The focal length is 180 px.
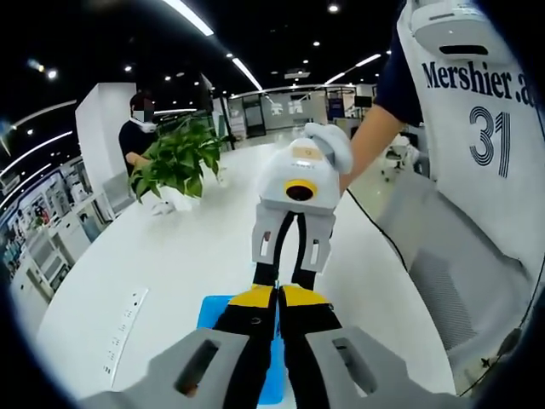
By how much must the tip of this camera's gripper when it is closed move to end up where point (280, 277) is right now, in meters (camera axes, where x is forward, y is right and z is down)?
(0.217, 0.007, 0.083)

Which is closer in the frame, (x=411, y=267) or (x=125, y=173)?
(x=411, y=267)

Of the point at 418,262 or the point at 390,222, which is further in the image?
the point at 390,222

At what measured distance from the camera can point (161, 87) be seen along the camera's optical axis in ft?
9.641

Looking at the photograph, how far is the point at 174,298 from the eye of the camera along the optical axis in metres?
0.297

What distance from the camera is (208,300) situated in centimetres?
24.1

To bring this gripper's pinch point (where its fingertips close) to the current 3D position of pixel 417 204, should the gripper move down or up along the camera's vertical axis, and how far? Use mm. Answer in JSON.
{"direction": "up", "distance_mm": 61}

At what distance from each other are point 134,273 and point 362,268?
57.2 centimetres

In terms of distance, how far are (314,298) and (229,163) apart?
1.256m

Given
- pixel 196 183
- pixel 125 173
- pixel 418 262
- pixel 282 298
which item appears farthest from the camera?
pixel 125 173

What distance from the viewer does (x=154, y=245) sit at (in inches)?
18.54

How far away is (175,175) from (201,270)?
1.070ft

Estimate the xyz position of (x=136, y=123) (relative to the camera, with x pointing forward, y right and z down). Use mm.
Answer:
(973, -1076, -639)

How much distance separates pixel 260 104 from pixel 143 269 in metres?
6.084

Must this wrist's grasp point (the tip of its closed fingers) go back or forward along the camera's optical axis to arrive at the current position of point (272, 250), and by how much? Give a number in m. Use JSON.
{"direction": "forward", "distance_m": 0.058}

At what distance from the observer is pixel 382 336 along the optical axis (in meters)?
0.180

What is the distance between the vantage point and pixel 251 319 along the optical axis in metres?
0.071

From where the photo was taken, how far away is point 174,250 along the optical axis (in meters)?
0.442

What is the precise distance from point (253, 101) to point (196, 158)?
578.6 centimetres

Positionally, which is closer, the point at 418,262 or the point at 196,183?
the point at 418,262

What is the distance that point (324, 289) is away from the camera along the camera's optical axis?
0.290 metres

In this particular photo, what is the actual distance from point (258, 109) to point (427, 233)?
611.4cm

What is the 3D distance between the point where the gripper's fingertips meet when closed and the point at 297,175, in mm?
88

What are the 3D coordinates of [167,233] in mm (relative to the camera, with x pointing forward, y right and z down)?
(527, -367, 94)

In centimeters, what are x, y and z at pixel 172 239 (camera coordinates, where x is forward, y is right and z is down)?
(49.5, -32.5, 10.7)

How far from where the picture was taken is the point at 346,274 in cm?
30.6

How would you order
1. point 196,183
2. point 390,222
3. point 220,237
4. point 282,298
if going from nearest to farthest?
point 282,298 → point 390,222 → point 220,237 → point 196,183
